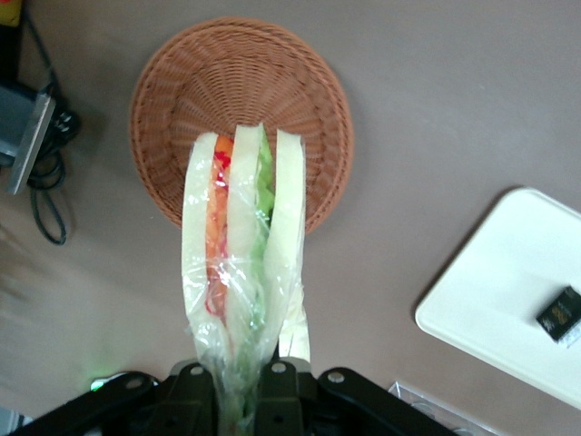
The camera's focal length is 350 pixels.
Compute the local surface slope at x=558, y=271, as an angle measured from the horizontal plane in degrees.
About 0°

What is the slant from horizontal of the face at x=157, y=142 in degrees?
About 62°

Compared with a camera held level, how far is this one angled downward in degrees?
About 69°

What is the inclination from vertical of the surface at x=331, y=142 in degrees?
About 28°

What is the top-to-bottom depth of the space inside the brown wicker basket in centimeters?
About 4.8 cm

